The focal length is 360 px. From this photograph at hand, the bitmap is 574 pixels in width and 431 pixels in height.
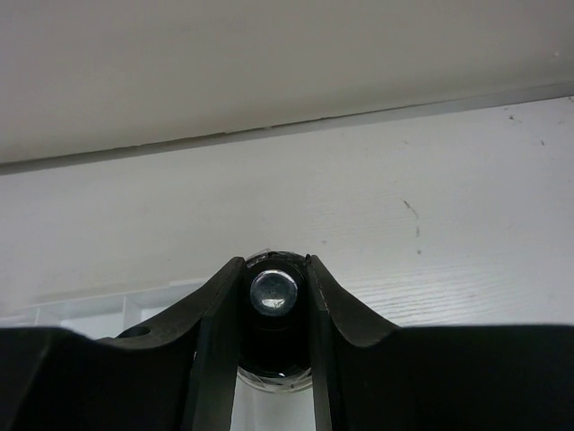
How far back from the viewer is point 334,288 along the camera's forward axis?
104 mm

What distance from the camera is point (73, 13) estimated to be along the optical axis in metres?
0.309

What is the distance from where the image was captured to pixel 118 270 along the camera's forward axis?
0.360 m

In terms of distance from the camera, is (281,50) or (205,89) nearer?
(281,50)

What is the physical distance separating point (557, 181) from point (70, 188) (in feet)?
1.787

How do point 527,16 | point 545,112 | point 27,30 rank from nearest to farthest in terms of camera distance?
1. point 27,30
2. point 527,16
3. point 545,112

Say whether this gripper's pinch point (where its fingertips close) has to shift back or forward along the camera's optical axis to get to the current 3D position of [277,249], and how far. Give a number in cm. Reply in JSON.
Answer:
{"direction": "forward", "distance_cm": 20.8}

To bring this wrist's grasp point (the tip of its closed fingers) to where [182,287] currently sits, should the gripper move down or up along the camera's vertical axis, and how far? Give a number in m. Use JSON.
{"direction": "down", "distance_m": 0.042}

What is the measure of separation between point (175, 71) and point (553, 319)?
428 millimetres

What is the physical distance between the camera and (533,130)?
404 millimetres

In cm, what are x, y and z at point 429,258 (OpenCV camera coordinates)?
(13.5, 3.8, 33.9)

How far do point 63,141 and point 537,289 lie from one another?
53.8 cm

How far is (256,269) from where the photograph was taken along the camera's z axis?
5.43 inches

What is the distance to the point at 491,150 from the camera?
39.5 centimetres

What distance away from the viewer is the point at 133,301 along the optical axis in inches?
12.35

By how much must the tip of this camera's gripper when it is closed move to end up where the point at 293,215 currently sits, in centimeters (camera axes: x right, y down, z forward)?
(1.0, -2.2, 22.6)

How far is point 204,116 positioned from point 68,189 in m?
0.184

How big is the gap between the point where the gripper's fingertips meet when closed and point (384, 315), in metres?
0.203

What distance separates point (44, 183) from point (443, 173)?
46.6 cm

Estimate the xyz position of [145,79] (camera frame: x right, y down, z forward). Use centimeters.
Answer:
(-15.2, -14.7, 37.3)

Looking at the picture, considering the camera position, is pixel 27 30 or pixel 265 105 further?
pixel 265 105

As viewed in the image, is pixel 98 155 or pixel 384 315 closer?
pixel 384 315

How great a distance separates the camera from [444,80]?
42.1 cm

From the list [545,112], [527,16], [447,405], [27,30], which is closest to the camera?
[447,405]

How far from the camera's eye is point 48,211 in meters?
0.404

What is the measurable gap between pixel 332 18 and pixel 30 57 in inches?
11.57

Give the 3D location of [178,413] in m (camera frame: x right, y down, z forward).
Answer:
(-0.020, 0.035, 0.063)
